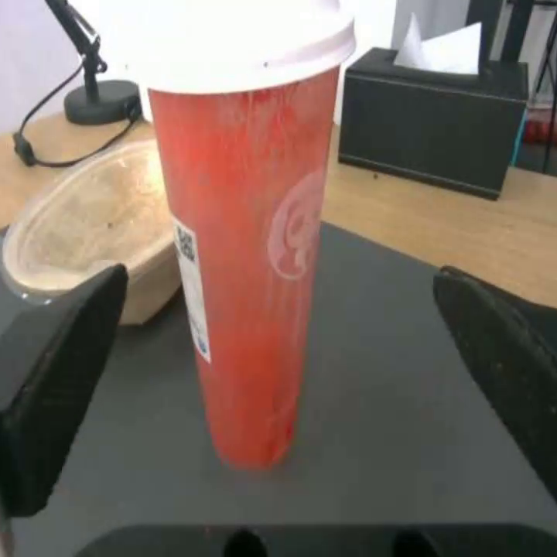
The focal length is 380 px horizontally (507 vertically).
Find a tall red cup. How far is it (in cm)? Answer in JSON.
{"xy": [244, 155], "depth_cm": 13.1}
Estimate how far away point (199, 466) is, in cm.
23.2
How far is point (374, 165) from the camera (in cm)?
50.3
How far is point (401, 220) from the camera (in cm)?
41.8
